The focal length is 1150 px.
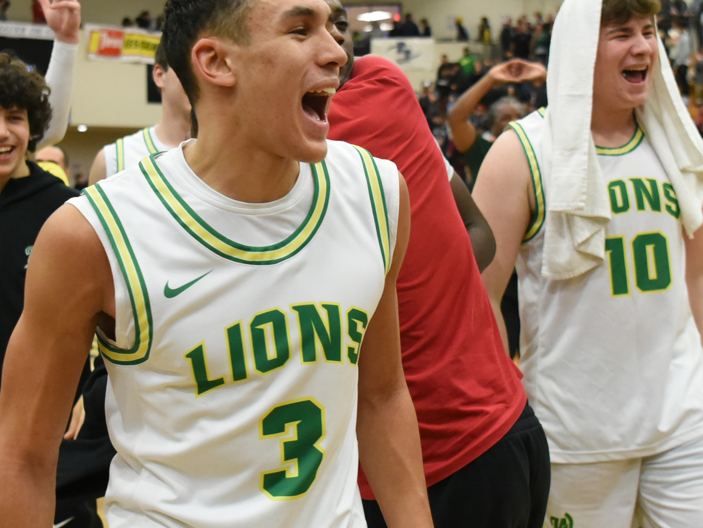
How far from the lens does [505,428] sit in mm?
2287

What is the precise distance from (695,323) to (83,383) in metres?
1.67

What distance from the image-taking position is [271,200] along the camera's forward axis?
5.91 feet

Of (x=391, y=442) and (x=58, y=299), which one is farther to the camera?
(x=391, y=442)

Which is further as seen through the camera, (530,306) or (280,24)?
(530,306)

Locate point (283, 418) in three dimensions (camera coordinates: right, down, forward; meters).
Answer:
(-0.10, 0.23, 1.73)

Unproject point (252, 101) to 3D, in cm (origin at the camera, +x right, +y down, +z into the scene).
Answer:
(-15, -24, 174)

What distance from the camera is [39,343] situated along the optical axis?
1683mm

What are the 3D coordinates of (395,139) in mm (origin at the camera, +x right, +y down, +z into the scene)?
(87, -250, 2353)

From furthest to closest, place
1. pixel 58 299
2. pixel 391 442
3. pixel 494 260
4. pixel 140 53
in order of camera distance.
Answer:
pixel 140 53 → pixel 494 260 → pixel 391 442 → pixel 58 299

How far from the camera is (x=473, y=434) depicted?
225cm

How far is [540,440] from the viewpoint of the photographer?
2.35m

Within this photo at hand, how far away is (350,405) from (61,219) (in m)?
0.53

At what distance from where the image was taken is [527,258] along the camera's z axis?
299 cm

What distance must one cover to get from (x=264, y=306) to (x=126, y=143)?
1970 mm

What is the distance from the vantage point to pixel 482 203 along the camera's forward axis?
295 centimetres

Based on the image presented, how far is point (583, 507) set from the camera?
2.86 metres

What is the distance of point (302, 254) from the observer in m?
1.77

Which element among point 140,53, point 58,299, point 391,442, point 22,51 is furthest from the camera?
point 22,51

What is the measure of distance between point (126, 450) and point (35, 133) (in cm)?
158

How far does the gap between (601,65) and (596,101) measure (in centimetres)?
9

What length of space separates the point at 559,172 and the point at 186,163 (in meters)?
1.27

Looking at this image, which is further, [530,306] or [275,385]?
[530,306]
